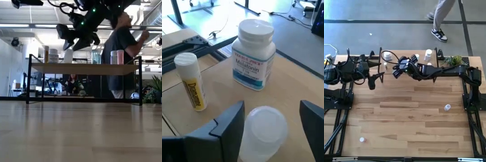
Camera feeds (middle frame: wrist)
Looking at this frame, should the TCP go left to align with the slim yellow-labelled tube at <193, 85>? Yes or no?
Yes
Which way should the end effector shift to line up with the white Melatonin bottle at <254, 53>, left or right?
Left
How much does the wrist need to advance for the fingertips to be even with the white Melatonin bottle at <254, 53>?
~67 millimetres
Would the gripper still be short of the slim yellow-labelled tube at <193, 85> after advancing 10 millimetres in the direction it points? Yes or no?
Yes
